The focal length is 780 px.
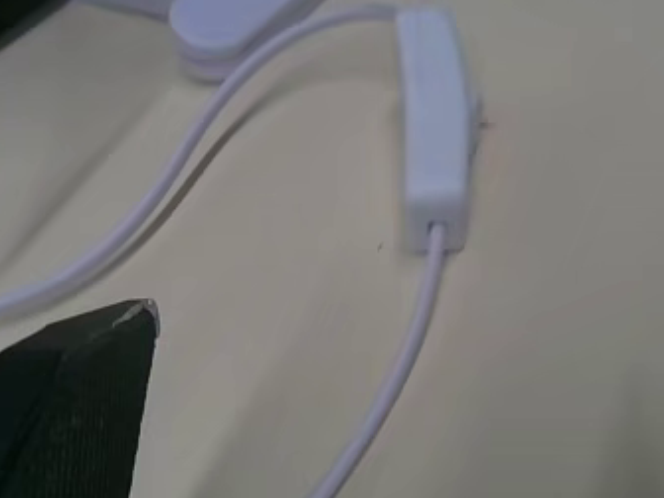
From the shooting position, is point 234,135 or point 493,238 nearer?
point 493,238

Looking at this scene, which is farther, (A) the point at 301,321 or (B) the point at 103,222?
(B) the point at 103,222

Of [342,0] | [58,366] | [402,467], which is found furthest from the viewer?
[342,0]

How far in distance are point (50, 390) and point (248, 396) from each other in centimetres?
9.4

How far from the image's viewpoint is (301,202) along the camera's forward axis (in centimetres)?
19.6

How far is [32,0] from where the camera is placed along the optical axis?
10.46 inches

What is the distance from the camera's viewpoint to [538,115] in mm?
198

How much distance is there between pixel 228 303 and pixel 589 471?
87mm

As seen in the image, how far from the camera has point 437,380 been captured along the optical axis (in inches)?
6.15

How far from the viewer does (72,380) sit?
0.249 ft

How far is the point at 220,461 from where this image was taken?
0.509ft

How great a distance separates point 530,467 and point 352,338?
1.84 inches

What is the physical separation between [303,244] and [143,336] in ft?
0.300

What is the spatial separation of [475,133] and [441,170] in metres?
0.037

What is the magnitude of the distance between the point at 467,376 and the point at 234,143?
0.316ft

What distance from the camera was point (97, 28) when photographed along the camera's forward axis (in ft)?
0.854

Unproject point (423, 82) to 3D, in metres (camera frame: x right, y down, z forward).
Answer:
(0.021, -0.038, 0.175)

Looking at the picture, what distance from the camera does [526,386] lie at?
15.1cm

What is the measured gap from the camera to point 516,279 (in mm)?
168

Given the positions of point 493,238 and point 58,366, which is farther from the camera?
point 493,238

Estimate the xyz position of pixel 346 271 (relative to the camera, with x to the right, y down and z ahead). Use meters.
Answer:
(0.004, 0.005, 0.180)

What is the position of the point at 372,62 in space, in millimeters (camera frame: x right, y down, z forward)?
(12, -54, 224)

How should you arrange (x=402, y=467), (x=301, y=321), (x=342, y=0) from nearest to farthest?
(x=402, y=467), (x=301, y=321), (x=342, y=0)
